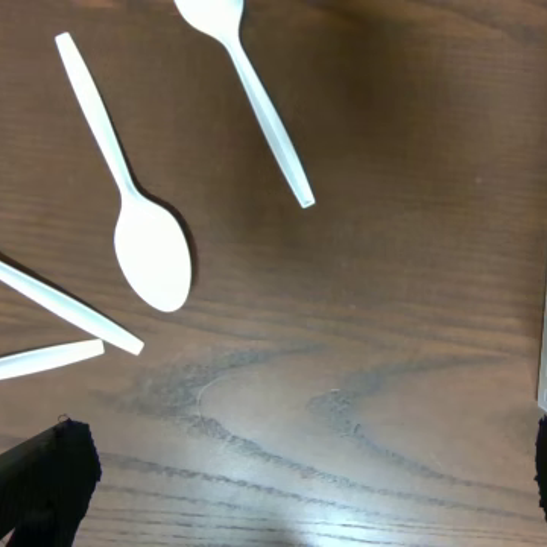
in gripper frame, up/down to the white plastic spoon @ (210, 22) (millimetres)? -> 78 up
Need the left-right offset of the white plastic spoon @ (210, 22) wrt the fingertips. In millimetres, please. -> 58 left
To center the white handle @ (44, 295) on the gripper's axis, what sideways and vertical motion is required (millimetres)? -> 149 left / 59 down
